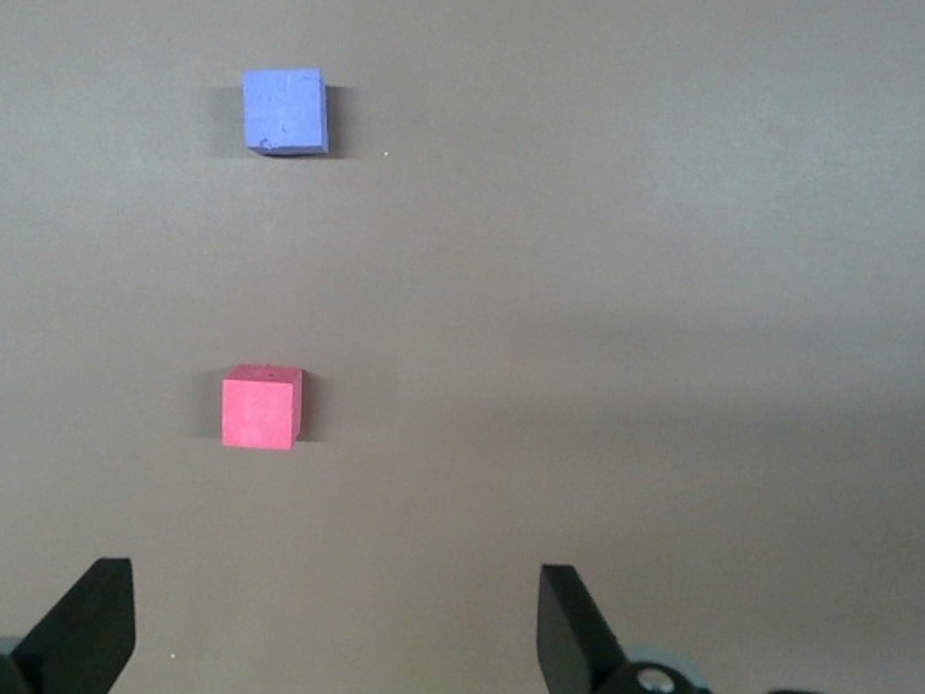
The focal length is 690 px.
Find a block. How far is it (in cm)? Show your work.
Location: (286, 100)
Edges: (285, 70), (285, 155)
Size in pixels = 155 - 70 = 85 px
Physical size ~ 6.5 cm
Depth = focal length * physical size / size in pixels = 690 * 6.5 / 85 = 52.8 cm
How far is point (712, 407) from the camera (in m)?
0.64
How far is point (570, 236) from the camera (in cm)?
61.1
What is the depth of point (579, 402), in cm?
63.6
